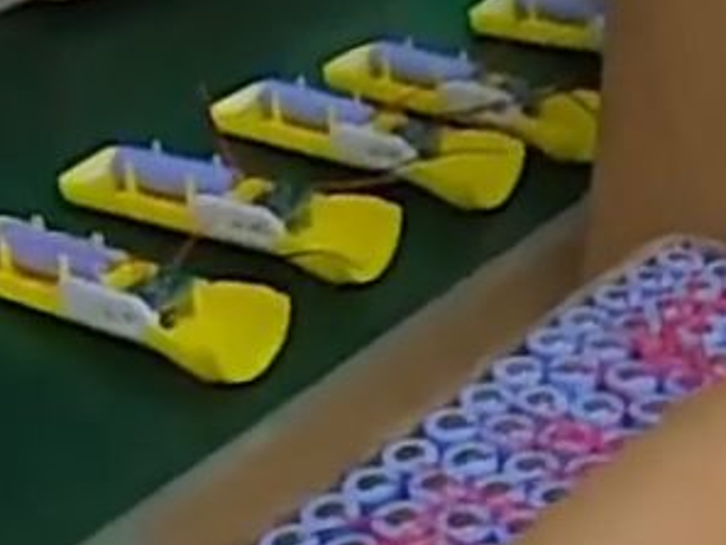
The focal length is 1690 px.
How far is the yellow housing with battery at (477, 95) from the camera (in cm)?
87.4
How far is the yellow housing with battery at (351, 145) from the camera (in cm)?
84.4
